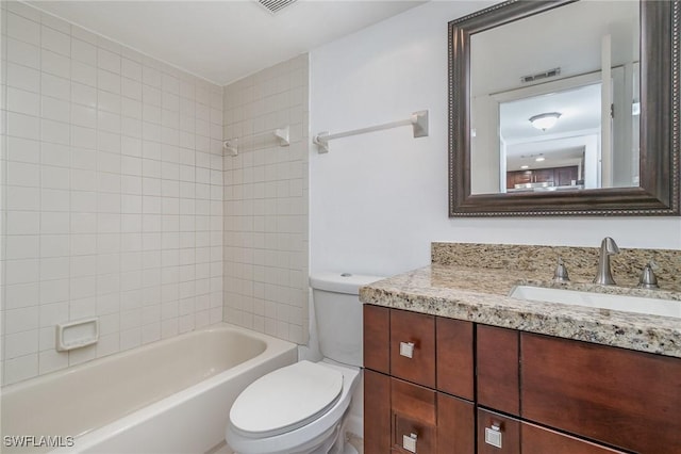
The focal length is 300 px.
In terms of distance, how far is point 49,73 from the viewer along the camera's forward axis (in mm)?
1501

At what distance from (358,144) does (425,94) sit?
414 mm

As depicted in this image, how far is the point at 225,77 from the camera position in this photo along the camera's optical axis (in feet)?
7.12

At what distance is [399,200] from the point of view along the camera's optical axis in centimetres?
152

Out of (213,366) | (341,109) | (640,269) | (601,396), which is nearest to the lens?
(601,396)

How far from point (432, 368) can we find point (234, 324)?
5.84 ft

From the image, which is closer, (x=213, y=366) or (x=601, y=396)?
(x=601, y=396)

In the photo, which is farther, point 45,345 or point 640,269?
point 45,345

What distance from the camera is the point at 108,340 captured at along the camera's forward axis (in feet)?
5.57

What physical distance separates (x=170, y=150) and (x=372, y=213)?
1405 mm

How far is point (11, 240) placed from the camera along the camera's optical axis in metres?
1.39

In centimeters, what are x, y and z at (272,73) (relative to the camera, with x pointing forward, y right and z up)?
(201, -45, 102)

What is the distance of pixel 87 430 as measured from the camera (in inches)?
59.9

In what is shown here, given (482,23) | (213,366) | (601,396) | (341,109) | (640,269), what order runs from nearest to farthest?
1. (601,396)
2. (640,269)
3. (482,23)
4. (341,109)
5. (213,366)

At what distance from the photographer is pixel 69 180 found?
1.56 m

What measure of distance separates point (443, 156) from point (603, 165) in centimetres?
57

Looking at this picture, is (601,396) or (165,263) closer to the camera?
(601,396)

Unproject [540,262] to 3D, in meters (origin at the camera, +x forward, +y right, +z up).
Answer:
(1.17, 0.77, -0.14)

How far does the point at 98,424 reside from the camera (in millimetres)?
1560

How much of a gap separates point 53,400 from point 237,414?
3.59 ft

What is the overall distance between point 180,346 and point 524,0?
8.32 ft

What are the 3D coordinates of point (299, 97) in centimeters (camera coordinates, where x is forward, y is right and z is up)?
(189, -25, 80)

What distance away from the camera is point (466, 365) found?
73 centimetres
